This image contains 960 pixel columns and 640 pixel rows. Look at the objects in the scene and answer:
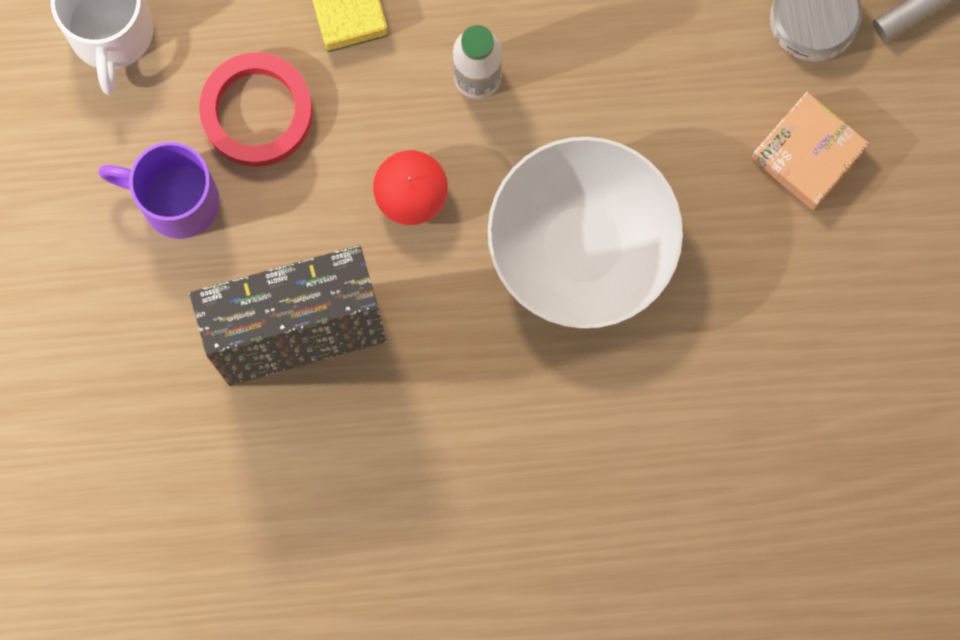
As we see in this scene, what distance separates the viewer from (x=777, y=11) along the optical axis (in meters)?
2.443

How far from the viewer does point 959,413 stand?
241.8 centimetres

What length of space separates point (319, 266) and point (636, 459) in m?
0.384

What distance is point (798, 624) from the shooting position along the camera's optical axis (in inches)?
93.99

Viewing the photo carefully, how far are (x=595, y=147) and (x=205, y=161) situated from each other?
376 mm

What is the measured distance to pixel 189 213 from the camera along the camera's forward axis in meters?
2.355

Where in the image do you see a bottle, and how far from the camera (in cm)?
(477, 62), 235.8 cm

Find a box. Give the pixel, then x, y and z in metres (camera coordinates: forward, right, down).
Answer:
[289, 316], at (2.223, -0.165, -0.003)

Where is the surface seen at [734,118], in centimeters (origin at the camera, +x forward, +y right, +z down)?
(246.2, 24.5, -19.4)

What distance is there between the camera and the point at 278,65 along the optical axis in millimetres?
2446

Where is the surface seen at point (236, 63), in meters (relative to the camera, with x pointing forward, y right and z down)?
(2.447, -0.233, -0.245)

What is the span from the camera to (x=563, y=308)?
7.902 ft

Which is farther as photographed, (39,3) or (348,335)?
(39,3)

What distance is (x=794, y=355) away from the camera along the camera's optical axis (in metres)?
2.427

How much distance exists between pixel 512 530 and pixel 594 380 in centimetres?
16.2

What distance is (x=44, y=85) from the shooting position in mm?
2468

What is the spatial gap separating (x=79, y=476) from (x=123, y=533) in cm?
6.8
